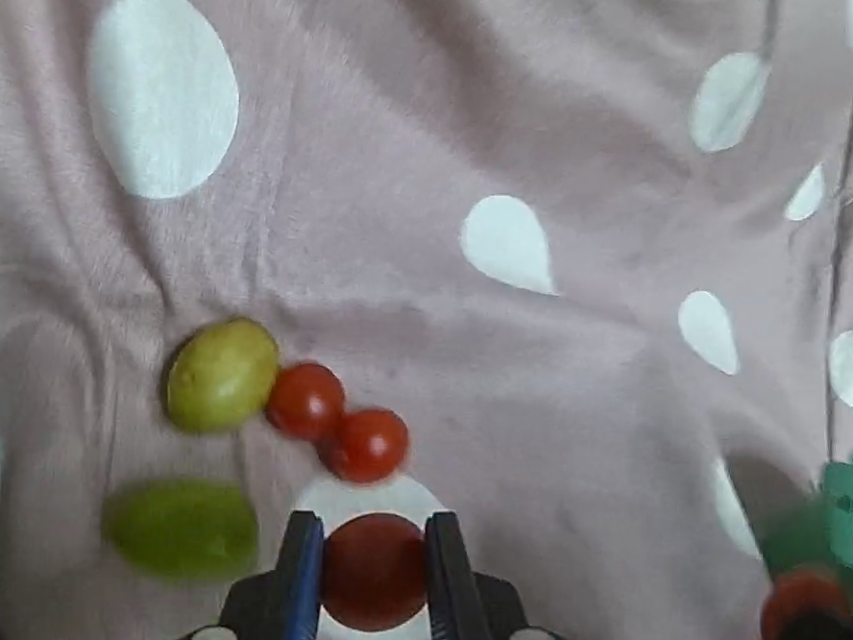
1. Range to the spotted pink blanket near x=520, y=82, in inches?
9.5 inches.
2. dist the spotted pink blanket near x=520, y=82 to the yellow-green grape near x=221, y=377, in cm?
18.7 centimetres.
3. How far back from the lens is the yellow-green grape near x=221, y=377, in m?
0.189 metres.
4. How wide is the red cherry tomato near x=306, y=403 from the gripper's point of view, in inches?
1.0 inches.
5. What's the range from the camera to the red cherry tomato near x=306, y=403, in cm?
20.5 centimetres.
